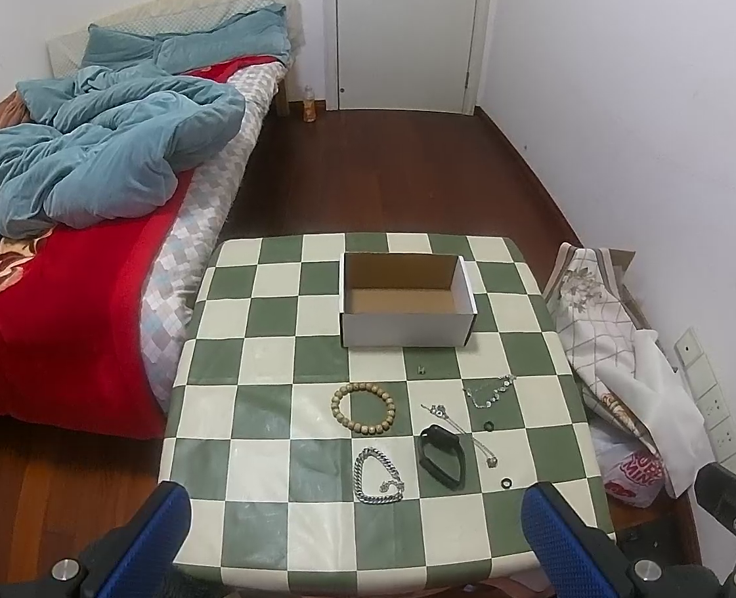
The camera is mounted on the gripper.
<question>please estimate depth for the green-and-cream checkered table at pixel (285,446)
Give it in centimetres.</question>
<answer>approximately 45.6 cm</answer>
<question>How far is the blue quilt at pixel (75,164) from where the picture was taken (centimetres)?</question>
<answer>approximately 68.1 cm</answer>
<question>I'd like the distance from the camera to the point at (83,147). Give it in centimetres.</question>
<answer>approximately 74.5 cm</answer>
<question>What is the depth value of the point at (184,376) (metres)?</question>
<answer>approximately 0.519 m</answer>
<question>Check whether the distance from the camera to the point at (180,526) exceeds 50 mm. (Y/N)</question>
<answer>Y</answer>
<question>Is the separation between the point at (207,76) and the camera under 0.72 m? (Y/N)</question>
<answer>N</answer>
